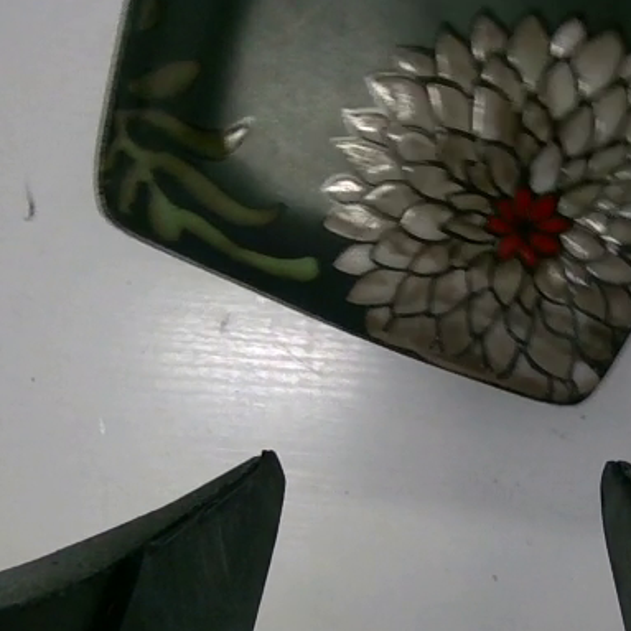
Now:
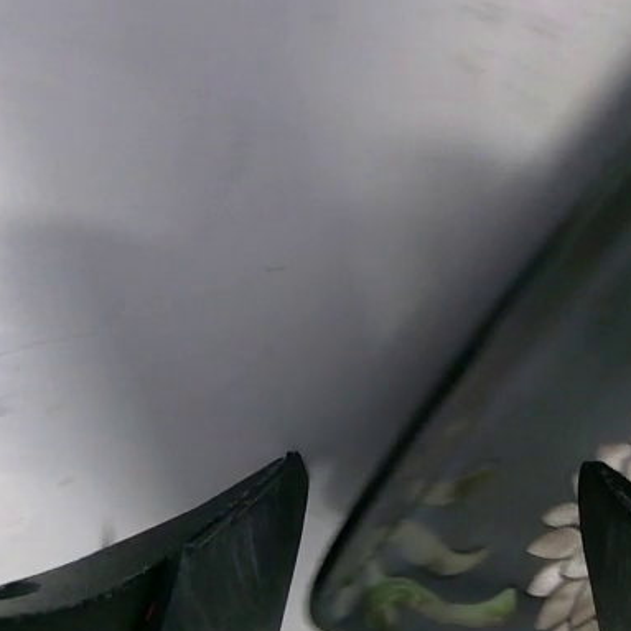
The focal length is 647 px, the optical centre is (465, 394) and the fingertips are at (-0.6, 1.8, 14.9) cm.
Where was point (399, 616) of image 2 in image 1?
[187, 239]
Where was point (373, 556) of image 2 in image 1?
[153, 179]
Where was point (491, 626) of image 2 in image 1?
[291, 280]
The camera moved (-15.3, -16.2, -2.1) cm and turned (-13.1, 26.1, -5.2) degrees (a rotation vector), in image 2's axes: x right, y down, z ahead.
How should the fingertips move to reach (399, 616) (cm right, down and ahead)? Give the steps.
In image 1: (187, 239)
Lens distortion: small
Without the rotation = (187, 239) rotated by (13.1, -26.1, 5.2) degrees = (-328, -103)
Shift in x = -328 - 399 = -727 px
Pixels from centre = -328 - 465 = -793 px
Depth = (focal length * move right - pixels from centre * move ahead) / shift = (647 * (-15.3) - (-793) * (-2.1)) / (-727) = (-9899.1 - 1665.3) / (-727) = -11564.4 / (-727) = 15.9 cm
Right of the camera = (x - centre x) * depth / focal length = (399 - 465) * 15.9 / 647 = -1.6 cm
Down from the camera = (y - centre y) * depth / focal length = (616 - 394) * 15.9 / 647 = 5.5 cm
Offset = (right, down, depth) - fingertips = (-1.6, 5.5, 15.9) - (-0.6, 1.8, 14.9) = (-1.0, 3.7, 1.0) cm
Is that point where the fingertips would close? no
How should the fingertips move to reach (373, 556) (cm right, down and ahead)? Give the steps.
In image 1: (153, 179)
Lens distortion: small
Without the rotation = (153, 179) rotated by (13.1, -26.1, 5.2) degrees = (-421, -238)
Shift in x = -421 - 373 = -794 px
Pixels from centre = -421 - 465 = -886 px
Depth = (focal length * move right - pixels from centre * move ahead) / shift = (647 * (-15.3) - (-886) * (-2.1)) / (-794) = (-9899.1 - 1860.6) / (-794) = -11759.7 / (-794) = 14.8 cm
Right of the camera = (x - centre x) * depth / focal length = (373 - 465) * 14.8 / 647 = -2.1 cm
Down from the camera = (y - centre y) * depth / focal length = (556 - 394) * 14.8 / 647 = 3.7 cm
Offset = (right, down, depth) - fingertips = (-2.1, 3.7, 14.8) - (-0.6, 1.8, 14.9) = (-1.5, 1.9, -0.1) cm
Is that point where the fingertips would close? maybe
